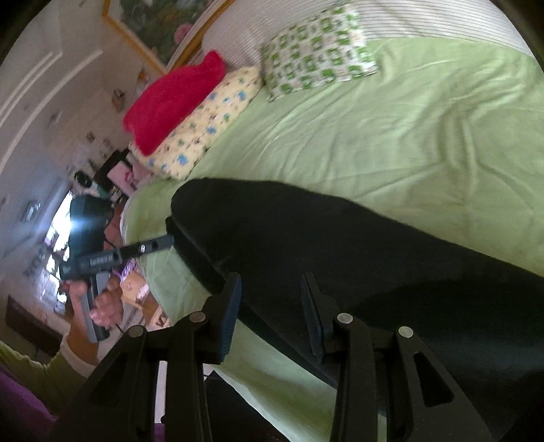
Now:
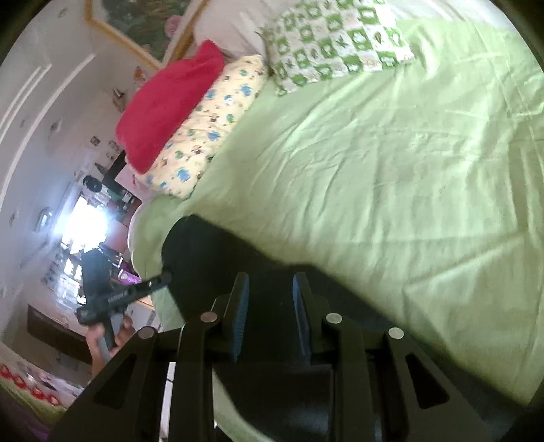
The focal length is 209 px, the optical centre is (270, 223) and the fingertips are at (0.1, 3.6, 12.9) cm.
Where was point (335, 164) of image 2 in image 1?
[304, 141]
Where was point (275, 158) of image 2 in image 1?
[261, 143]
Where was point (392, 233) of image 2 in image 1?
[341, 173]
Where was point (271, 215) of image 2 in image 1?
[256, 177]
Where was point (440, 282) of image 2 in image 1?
[375, 195]
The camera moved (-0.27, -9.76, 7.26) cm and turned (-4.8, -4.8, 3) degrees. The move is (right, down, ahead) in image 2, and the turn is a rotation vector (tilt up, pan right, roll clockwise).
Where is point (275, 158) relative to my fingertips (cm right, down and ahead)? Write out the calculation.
In image 1: (261, 143)
Lens distortion: too large to triangulate
Depth ~ 33.3 cm
Right of the camera ~ 0.9 cm
Down from the camera ~ -10.6 cm
From the fingertips = (right, down, depth) - fingertips = (0.9, -10.6, 33.3) - (0.1, 3.6, 12.9) = (0.8, -14.2, 20.4) cm
Between the fingers? no
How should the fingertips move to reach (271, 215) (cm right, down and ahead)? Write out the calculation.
In image 1: (256, 177)
Lens distortion: small
Corrected for the turn = (256, 177) rotated by (4.8, 4.8, -3) degrees = (271, 159)
Shift in y = 159 - 215 = -56 px
Pixels from centre = 159 - 223 = -64 px
Depth = (focal length * move down - pixels from centre * move ahead) / shift = (209 * (-9.76) - (-64) * 7.26) / (-56) = (-2039.84 - (-464.64)) / (-56) = -1575.2 / (-56) = 28.1 cm
Right of the camera = (x - centre x) * depth / focal length = (271 - 270) * 28.1 / 209 = 0.1 cm
Down from the camera = (y - centre y) * depth / focal length = (215 - 223) * 28.1 / 209 = -1.1 cm
From the fingertips = (right, down, depth) - fingertips = (0.1, -1.1, 28.1) - (0.1, 3.6, 12.9) = (0.0, -4.7, 15.2) cm
Between the fingers? no
